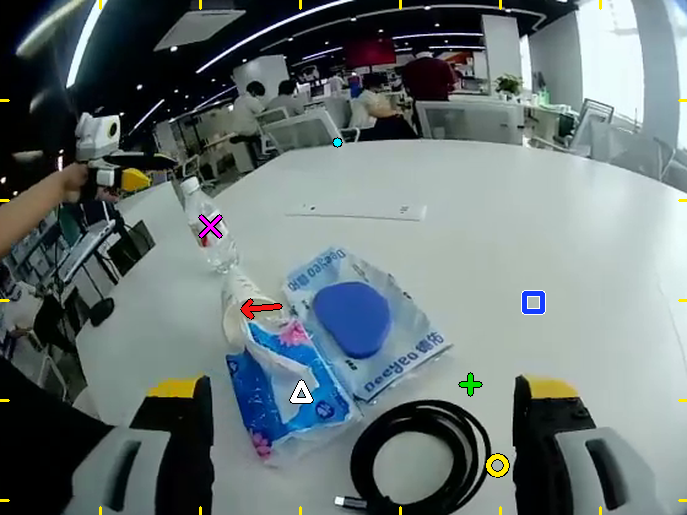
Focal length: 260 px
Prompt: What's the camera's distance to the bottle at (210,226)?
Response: 15.4 inches

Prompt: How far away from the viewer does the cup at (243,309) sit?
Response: 10.7 inches

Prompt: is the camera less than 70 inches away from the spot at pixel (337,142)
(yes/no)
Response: yes

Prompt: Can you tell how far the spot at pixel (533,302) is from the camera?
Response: 10.4 inches

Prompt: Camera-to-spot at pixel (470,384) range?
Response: 8.4 inches

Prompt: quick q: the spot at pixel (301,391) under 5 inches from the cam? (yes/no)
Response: no

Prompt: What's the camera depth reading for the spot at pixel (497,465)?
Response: 5.5 inches

